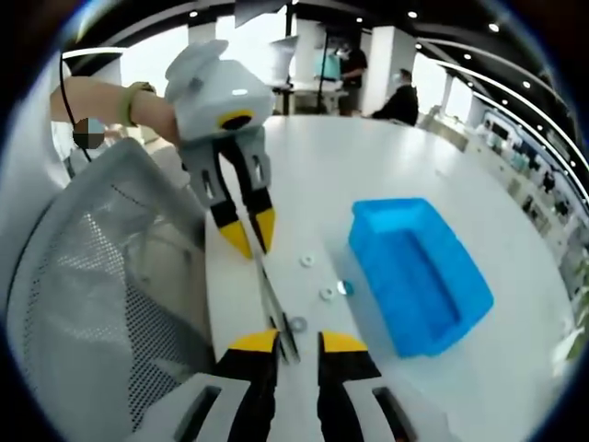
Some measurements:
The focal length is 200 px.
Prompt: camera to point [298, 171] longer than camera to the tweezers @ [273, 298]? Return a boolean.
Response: True

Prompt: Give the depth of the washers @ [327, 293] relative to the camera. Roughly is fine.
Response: 7 inches

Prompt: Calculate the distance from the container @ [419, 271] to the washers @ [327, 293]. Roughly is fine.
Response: 5 inches

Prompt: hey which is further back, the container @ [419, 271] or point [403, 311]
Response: The container @ [419, 271]

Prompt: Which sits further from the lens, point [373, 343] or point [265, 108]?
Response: Point [373, 343]

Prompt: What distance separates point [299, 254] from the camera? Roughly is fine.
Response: 9 inches

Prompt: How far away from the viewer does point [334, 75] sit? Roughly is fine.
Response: 52 inches

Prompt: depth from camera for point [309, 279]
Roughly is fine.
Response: 8 inches

